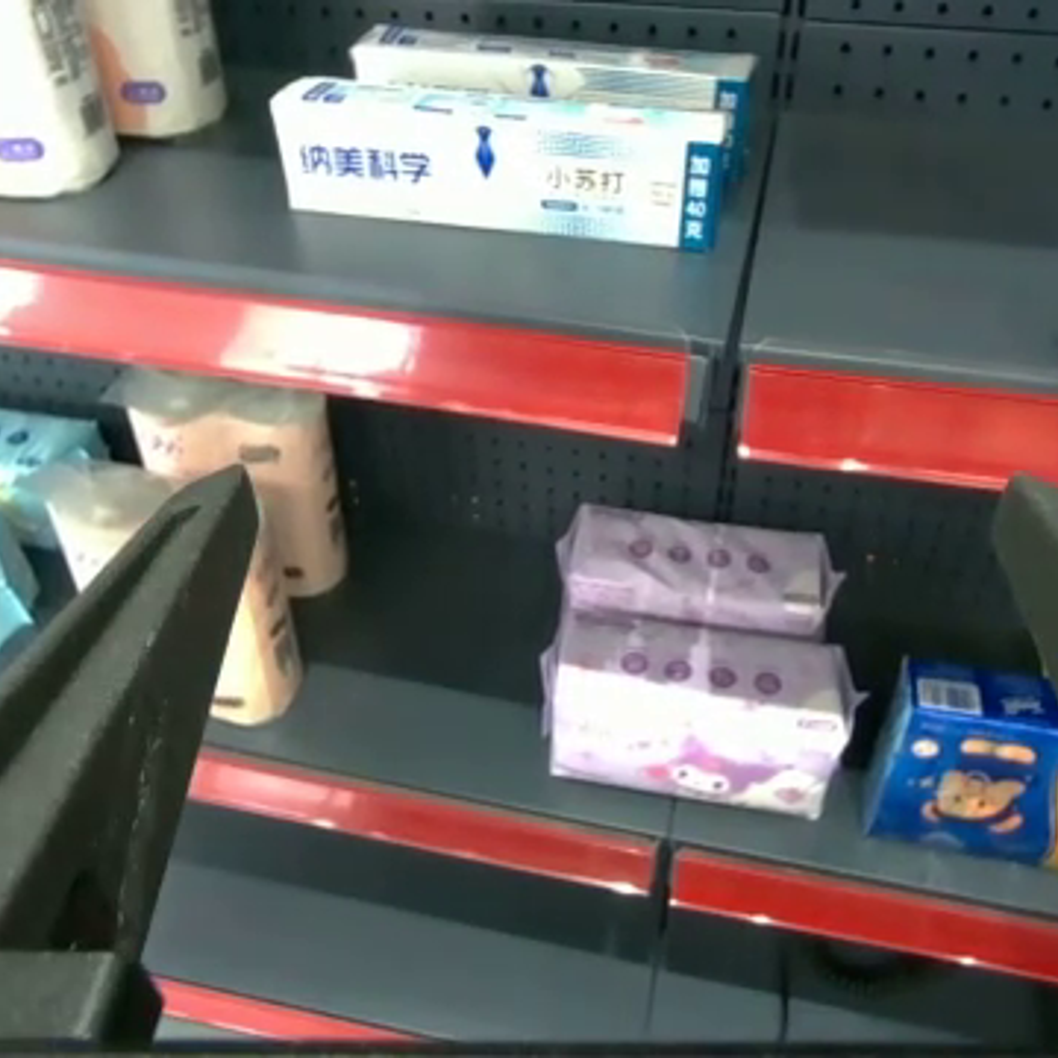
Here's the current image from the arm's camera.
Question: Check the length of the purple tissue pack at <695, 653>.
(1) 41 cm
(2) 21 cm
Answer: 2

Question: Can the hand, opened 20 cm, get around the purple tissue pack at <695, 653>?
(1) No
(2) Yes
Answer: 2

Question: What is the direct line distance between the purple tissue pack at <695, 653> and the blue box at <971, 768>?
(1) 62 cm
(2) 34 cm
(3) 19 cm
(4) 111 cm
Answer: 3

